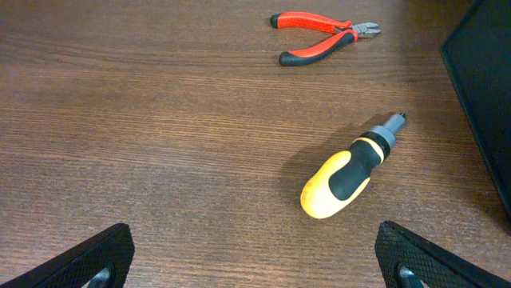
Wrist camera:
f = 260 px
From the jaws, the screwdriver at (350, 166) is off to the right as seen in the photo.
Considering only the image's vertical axis, the way the screwdriver at (350, 166) lies from the pliers at (323, 50) is down.
Relative to the pliers at (323, 50), the gripper is on the left.
